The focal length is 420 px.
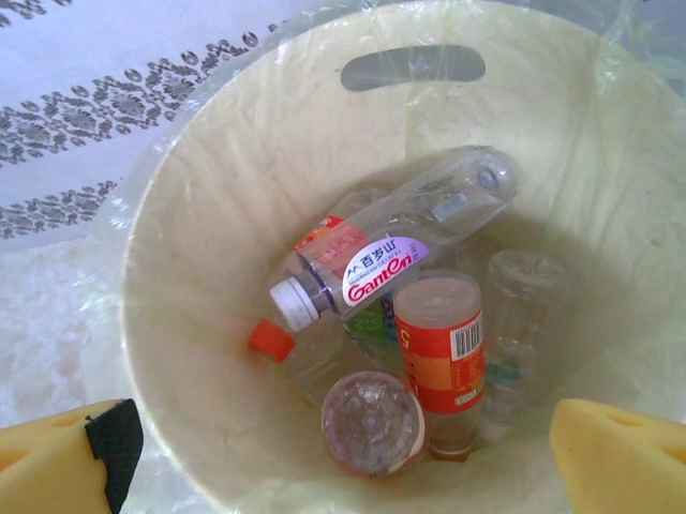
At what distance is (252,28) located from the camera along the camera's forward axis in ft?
1.146

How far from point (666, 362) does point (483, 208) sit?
0.177 m

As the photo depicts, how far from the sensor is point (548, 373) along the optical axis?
308 millimetres

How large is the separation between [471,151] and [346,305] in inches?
5.96

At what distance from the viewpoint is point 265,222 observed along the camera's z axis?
12.28 inches

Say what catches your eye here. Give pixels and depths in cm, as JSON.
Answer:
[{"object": "white-capped bottle", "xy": [376, 252], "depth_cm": 25.7}]

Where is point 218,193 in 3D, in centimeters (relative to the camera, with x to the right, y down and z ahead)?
(-7.9, -4.3, 26.5)

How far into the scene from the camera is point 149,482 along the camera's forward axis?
163mm

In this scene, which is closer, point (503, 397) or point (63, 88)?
point (503, 397)

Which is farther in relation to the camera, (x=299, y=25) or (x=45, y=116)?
(x=45, y=116)

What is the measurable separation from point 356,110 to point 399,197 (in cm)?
6.6

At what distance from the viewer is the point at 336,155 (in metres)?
0.315

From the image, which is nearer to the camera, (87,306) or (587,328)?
(87,306)

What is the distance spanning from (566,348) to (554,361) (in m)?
0.015

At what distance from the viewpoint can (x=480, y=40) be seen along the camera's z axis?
22.9 cm

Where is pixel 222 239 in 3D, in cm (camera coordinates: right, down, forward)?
(-8.0, -1.5, 28.1)

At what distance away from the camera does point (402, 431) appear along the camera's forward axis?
0.223 metres

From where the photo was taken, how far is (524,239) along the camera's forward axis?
0.336 metres
